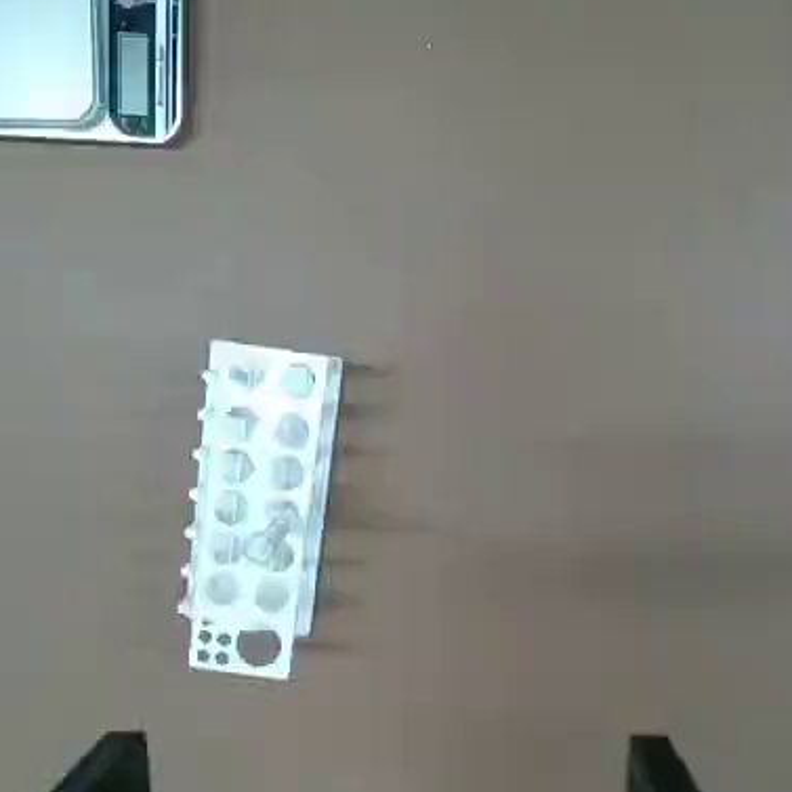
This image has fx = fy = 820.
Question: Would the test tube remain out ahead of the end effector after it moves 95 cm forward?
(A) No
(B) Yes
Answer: (A) No

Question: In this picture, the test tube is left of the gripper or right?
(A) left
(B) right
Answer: (A) left

